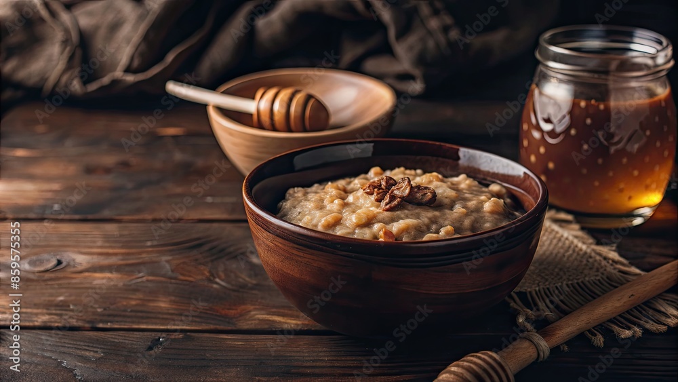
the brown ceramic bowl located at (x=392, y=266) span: 13.6 cm
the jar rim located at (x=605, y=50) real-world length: 8.4 cm
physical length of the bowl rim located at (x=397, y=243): 14.3 cm
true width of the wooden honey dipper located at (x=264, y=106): 2.8 cm
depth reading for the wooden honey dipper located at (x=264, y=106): 67.6 cm
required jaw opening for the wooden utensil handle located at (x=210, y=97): 1.0 cm
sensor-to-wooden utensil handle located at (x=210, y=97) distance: 69.4 cm
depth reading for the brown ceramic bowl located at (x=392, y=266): 45.0 cm
